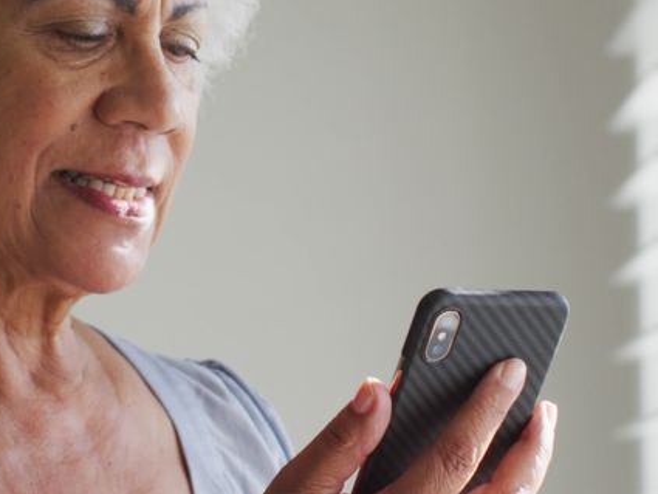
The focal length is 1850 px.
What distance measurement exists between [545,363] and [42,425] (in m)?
0.40

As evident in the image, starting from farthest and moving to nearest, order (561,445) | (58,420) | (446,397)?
(561,445) → (58,420) → (446,397)

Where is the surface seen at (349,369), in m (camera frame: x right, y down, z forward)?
(0.03, 0.16, 2.45)

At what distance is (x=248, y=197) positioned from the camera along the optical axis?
8.08ft

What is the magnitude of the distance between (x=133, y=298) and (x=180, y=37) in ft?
3.85

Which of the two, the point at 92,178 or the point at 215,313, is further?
the point at 215,313

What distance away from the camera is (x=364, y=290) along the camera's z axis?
246 centimetres

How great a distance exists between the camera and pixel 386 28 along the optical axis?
8.13 feet

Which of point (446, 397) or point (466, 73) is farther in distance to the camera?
point (466, 73)

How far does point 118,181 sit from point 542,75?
129cm

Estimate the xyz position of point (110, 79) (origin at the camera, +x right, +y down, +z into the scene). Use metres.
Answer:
(-0.15, -0.12, 1.27)

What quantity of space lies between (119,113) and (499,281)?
126cm

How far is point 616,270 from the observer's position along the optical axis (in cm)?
245

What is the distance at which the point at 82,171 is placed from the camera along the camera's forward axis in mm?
1256

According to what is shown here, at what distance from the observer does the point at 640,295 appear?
2339mm

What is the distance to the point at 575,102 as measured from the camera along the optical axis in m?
2.47

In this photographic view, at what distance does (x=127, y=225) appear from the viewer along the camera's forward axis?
4.16 feet

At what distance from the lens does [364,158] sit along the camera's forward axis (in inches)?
97.2

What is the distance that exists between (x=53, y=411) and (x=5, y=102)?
0.80ft

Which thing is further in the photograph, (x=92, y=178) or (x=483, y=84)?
(x=483, y=84)

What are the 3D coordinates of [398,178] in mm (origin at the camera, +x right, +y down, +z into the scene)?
(92, -90, 2466)

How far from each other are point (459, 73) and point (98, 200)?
127cm

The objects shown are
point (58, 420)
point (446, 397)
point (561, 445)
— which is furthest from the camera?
point (561, 445)
